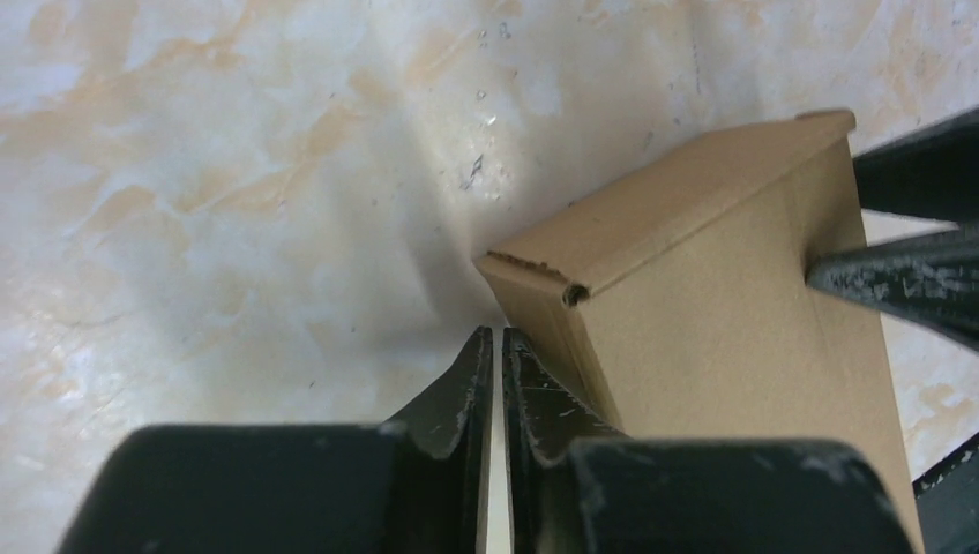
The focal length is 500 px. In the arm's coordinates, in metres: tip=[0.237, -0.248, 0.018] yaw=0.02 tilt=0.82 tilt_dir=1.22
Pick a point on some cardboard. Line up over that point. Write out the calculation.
Cardboard: at (650, 289)
Where the gripper would land: (490, 337)
Error right in the picture ≈ 0.020 m
Error up in the picture ≈ 0.021 m
Picture right, in the arm's axes = (cos(yaw), sin(yaw)) = (cos(0.02), sin(0.02)) = (1.000, 0.020)
Picture up, in the arm's axes = (-sin(yaw), cos(yaw)) = (-0.020, 1.000)
Move = error right × picture right + error up × picture up = 0.020 × (1.000, 0.020) + 0.021 × (-0.020, 1.000) = (0.020, 0.021) m
Target = tip + move = (0.237, -0.248) + (0.020, 0.021) = (0.257, -0.227) m
Distance to move = √(0.020² + 0.021²) = 0.029 m
Lined up before moving (within 0.02 m)? 0.029 ≥ 0.02, so no
